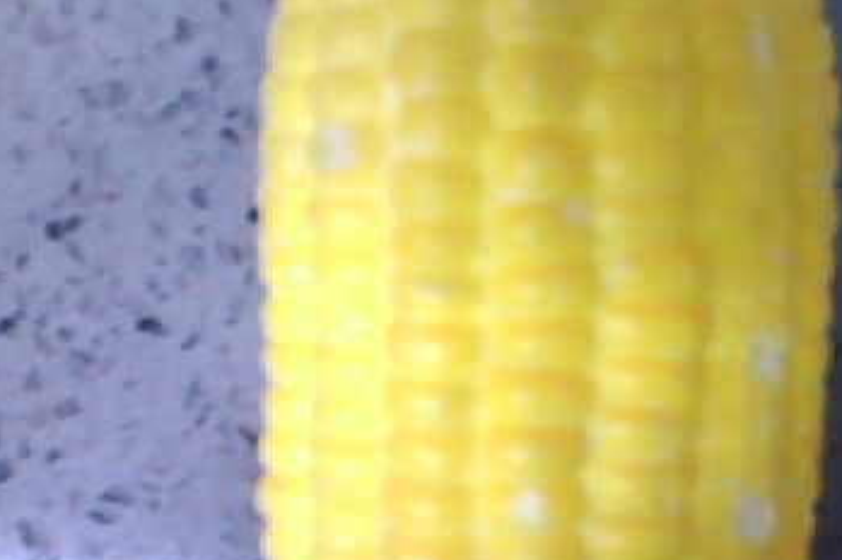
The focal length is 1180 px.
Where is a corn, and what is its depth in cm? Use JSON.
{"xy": [553, 100], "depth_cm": 8.4}
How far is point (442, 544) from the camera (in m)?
0.09
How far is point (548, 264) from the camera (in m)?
0.09
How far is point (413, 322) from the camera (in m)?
0.09
